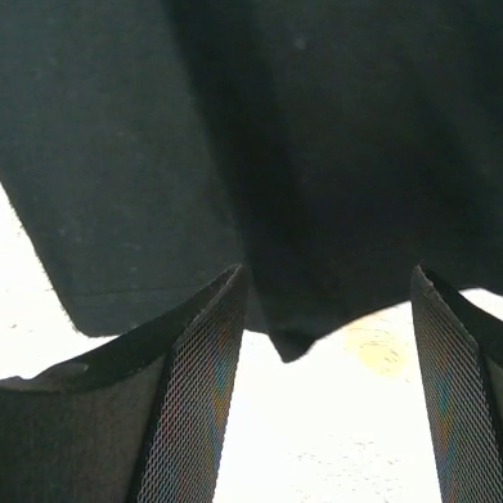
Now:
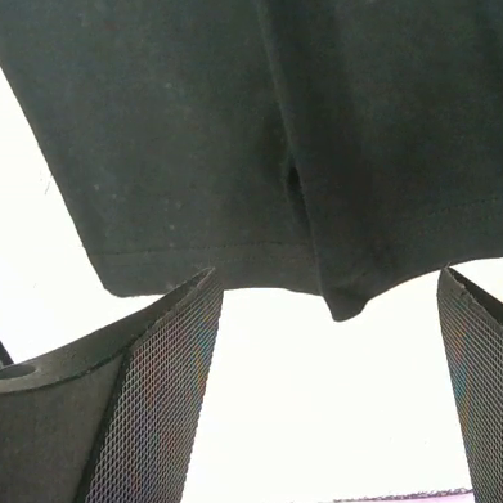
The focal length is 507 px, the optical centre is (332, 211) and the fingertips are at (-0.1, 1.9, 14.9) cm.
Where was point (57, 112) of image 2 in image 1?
[20, 161]
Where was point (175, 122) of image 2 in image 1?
[129, 169]
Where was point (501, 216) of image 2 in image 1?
[440, 254]
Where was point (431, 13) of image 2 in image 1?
[358, 58]
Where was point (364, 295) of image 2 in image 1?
[311, 335]
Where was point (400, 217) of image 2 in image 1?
[344, 255]
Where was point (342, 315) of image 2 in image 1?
[290, 356]
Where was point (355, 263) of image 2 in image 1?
[300, 303]
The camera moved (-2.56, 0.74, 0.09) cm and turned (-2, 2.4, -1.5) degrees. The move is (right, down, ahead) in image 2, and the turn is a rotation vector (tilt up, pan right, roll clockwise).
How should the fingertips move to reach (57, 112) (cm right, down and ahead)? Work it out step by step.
Same point in image 1: (20, 161)
Lens distortion: small
Without the rotation = (20, 161) rotated by (2, -2.4, 1.5) degrees = (-10, 133)
Shift in x = -10 - 57 = -67 px
Pixels from centre = -10 - 332 = -342 px
Depth = (focal length × move right - pixels from centre × move ahead) / shift = (507 × (-2.56) - (-342) × 0.09) / (-67) = (-1297.92 - (-30.78)) / (-67) = -1267.14 / (-67) = 18.9 cm
Right of the camera = (x - centre x) × depth / focal length = (57 - 332) × 18.9 / 507 = -10.3 cm
Down from the camera = (y - centre y) × depth / focal length = (112 - 211) × 18.9 / 507 = -3.7 cm
From the fingertips = (right, down, depth) - fingertips = (-10.3, -3.7, 18.9) - (-0.1, 1.9, 14.9) = (-10.2, -5.6, 4.0) cm
Between the fingers? no
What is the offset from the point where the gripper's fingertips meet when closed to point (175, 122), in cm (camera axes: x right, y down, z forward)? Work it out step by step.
Same point in image 1: (129, 169)
Lens distortion: small
Without the rotation = (129, 169) rotated by (2, -2.4, 1.5) degrees = (105, 144)
Shift in x = 105 - 175 = -70 px
Pixels from centre = 105 - 332 = -227 px
Depth = (focal length × move right - pixels from centre × move ahead) / shift = (507 × (-2.56) - (-227) × 0.09) / (-70) = (-1297.92 - (-20.43)) / (-70) = -1277.49 / (-70) = 18.2 cm
Right of the camera = (x - centre x) × depth / focal length = (175 - 332) × 18.2 / 507 = -5.6 cm
Down from the camera = (y - centre y) × depth / focal length = (122 - 211) × 18.2 / 507 = -3.2 cm
From the fingertips = (right, down, depth) - fingertips = (-5.6, -3.2, 18.2) - (-0.1, 1.9, 14.9) = (-5.5, -5.1, 3.3) cm
Between the fingers? no
